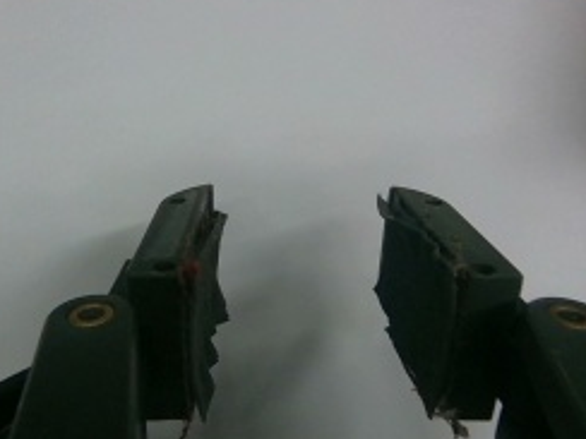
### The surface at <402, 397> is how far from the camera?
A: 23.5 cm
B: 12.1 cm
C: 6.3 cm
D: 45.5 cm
B

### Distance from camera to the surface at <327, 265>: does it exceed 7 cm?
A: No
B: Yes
B

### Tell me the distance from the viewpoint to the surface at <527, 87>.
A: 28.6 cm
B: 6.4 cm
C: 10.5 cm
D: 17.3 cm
D

